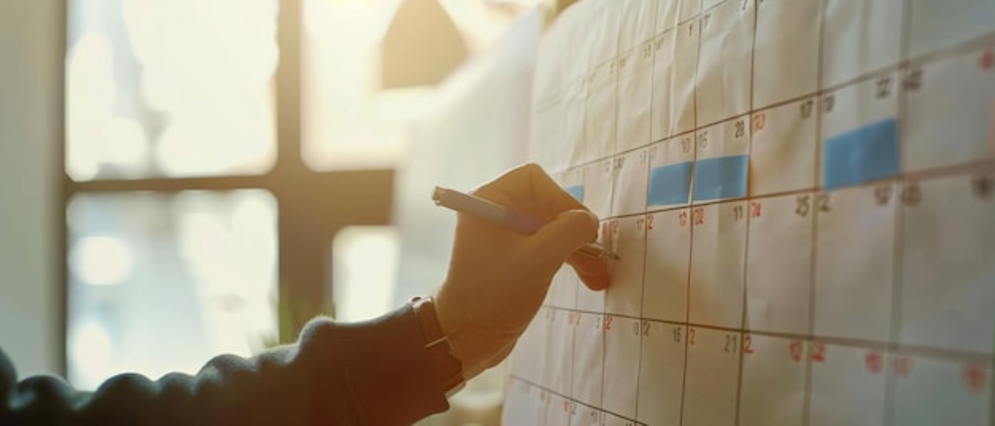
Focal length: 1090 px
**Question:** From the white pen near [504, 216], how far is the spot at pixel [631, 224]?
(A) 8 centimetres
(B) 5 centimetres
**Answer:** A

**Question:** What is the depth value of the white pen?
(A) 71 centimetres
(B) 36 centimetres
(C) 18 centimetres
**Answer:** A

**Question:** What is the distance between the camera and the wristwatch?
(A) 358 centimetres
(B) 164 centimetres
(C) 75 centimetres
**Answer:** C

**Question:** Estimate the distance from the camera to the spot at pixel [709, 26].
(A) 13 centimetres
(B) 63 centimetres
(C) 29 centimetres
(D) 6 centimetres
**Answer:** B

**Question:** How far is the spot at pixel [964, 323] away from the wristwatch near [439, 347]?
(A) 37 centimetres
(B) 22 centimetres
**Answer:** A

**Question:** Please determine how far apart the spot at pixel [709, 26] and the spot at pixel [639, 321] are.
(A) 38 centimetres
(B) 9 centimetres
(C) 77 centimetres
(D) 19 centimetres
**Answer:** D

**Question:** Report the depth value at the spot at pixel [639, 321].
(A) 145 centimetres
(B) 69 centimetres
**Answer:** B

